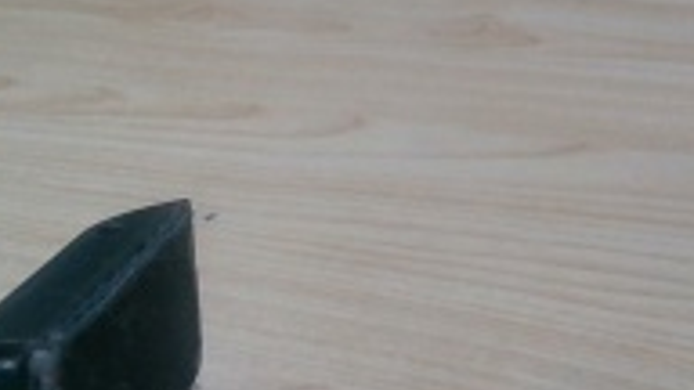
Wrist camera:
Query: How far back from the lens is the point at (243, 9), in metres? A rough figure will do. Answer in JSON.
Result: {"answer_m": 0.31}
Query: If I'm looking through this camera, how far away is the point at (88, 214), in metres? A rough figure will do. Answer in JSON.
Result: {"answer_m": 0.21}
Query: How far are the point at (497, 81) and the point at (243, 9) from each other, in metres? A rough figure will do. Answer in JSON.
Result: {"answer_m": 0.11}
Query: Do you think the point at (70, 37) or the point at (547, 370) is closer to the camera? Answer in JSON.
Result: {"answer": "point at (547, 370)"}
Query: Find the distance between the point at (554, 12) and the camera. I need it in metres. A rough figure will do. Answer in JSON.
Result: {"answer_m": 0.29}
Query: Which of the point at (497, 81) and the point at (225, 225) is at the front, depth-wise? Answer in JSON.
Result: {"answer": "point at (225, 225)"}
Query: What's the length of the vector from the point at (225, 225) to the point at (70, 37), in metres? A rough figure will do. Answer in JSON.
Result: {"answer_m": 0.13}
